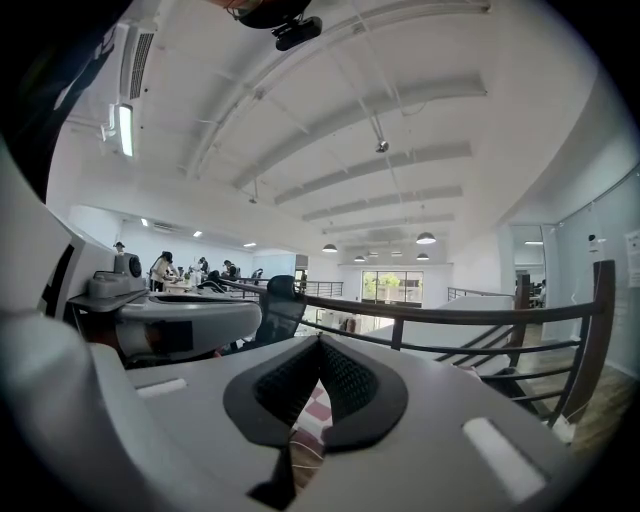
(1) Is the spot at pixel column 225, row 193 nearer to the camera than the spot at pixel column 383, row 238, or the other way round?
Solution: spot at pixel column 225, row 193
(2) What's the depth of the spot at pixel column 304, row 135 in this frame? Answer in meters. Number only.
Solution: 2.27
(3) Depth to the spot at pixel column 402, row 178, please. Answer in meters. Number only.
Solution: 3.15
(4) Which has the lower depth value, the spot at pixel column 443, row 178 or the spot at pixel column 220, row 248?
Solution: spot at pixel column 443, row 178
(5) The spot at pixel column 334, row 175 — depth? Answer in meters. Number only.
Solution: 3.56
